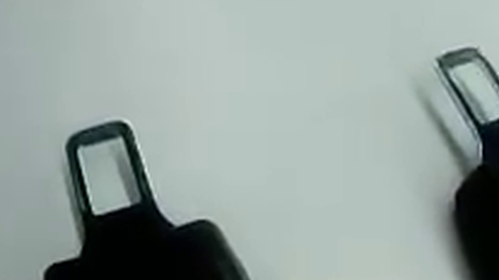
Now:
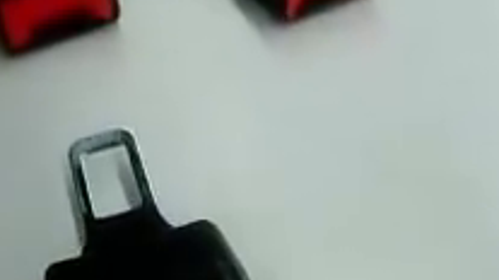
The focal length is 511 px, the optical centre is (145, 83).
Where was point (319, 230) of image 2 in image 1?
[266, 21]
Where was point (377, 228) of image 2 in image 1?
[313, 21]
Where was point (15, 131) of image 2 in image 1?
out of view
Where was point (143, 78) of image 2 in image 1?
out of view
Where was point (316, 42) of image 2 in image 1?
out of view
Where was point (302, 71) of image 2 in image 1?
out of view
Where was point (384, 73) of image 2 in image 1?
out of view
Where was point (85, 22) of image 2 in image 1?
out of view
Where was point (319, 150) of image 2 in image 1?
out of view
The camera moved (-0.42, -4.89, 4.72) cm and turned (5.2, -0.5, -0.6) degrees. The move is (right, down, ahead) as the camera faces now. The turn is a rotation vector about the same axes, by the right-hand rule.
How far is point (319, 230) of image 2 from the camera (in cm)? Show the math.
Same point in image 1: (266, 21)
Lens distortion: too large to triangulate
Depth by eye ≈ 13.9 cm
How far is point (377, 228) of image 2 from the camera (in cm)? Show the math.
Same point in image 1: (313, 21)
Lens distortion: too large to triangulate
Depth by eye ≈ 13.6 cm
